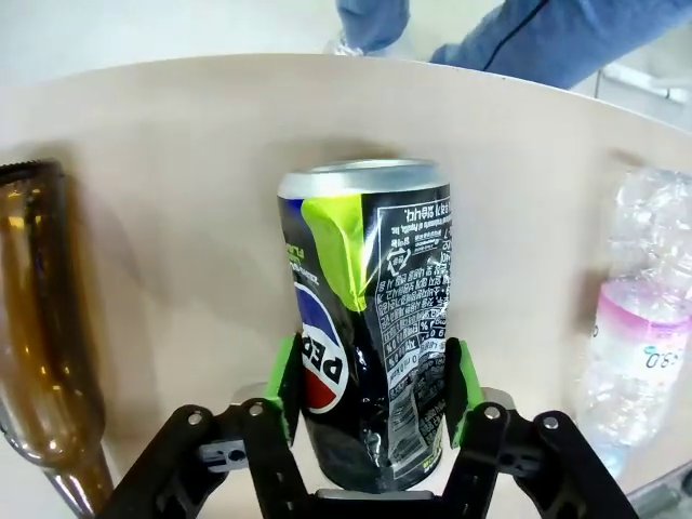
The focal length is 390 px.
Distance of the surface at (x=396, y=133) from the lens?
about 13.7cm
depth from camera for the surface at (x=450, y=15)
about 73.7cm
Work out which of the surface at (x=187, y=413) and the surface at (x=606, y=79) is closer to the camera.
the surface at (x=187, y=413)
Would the surface at (x=92, y=404) be more than 20cm from the camera in this shot? Write 1 for yes and 0 for no.
0
i need the depth for the surface at (x=346, y=434)
about 12.0cm
Need depth of the surface at (x=406, y=149) from the camera.
about 13.9cm
